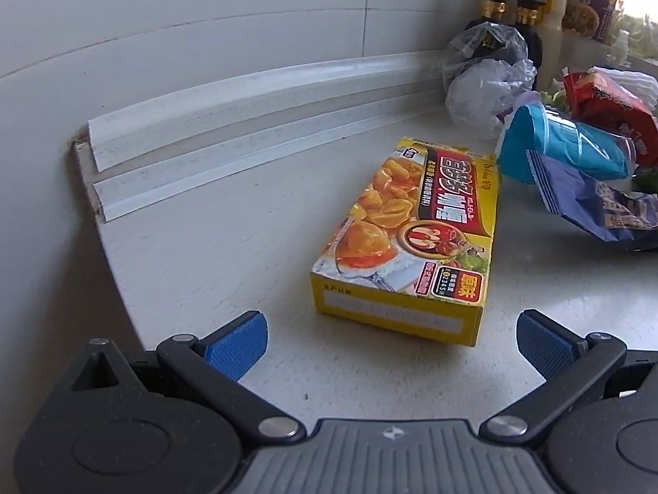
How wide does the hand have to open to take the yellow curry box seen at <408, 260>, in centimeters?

Around 6.3 centimeters

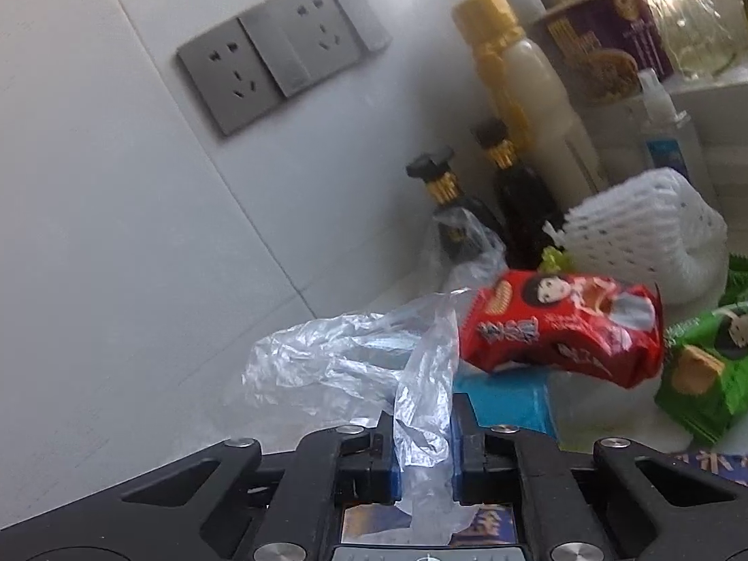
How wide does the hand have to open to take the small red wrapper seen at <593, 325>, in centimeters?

Around 4.7 centimeters

